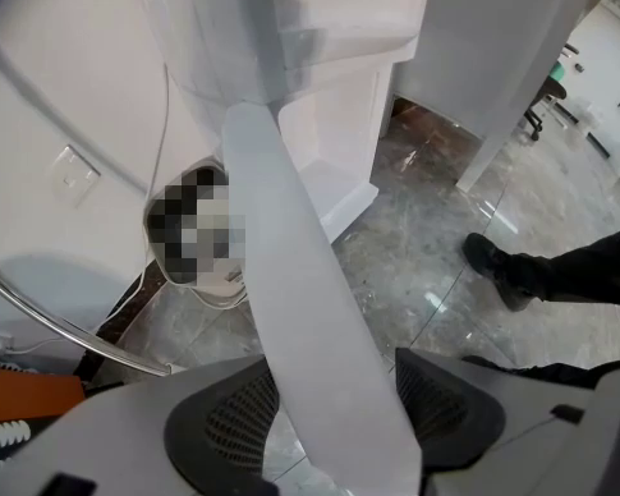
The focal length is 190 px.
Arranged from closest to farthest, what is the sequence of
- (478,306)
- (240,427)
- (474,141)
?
1. (240,427)
2. (478,306)
3. (474,141)

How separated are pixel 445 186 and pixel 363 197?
35.0cm

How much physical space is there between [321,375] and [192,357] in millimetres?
529

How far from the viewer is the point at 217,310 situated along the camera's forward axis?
47.8 cm

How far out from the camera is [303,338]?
8.0 centimetres

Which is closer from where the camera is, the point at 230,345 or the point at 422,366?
the point at 422,366

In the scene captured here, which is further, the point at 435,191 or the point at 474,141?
the point at 474,141

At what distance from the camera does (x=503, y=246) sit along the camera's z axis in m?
0.459

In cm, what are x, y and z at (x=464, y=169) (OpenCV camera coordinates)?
(61.6, -34.6, 62.2)

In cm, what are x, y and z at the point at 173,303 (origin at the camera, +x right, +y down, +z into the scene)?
(-40.2, 15.0, 50.0)

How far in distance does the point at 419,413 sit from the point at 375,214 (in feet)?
1.806

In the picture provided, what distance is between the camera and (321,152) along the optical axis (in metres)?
0.532

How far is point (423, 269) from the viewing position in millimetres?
462

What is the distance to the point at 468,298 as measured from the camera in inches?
16.05

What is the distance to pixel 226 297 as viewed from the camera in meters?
0.389

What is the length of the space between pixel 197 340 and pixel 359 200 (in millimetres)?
580

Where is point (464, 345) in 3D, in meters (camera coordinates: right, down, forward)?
(0.390, 0.245, 0.356)

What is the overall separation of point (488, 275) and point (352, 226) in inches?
17.06

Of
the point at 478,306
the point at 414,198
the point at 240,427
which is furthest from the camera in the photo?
the point at 414,198

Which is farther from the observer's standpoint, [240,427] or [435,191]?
[435,191]

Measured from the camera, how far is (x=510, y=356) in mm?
311

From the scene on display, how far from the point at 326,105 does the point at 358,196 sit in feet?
0.798

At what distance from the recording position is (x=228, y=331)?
17.75 inches
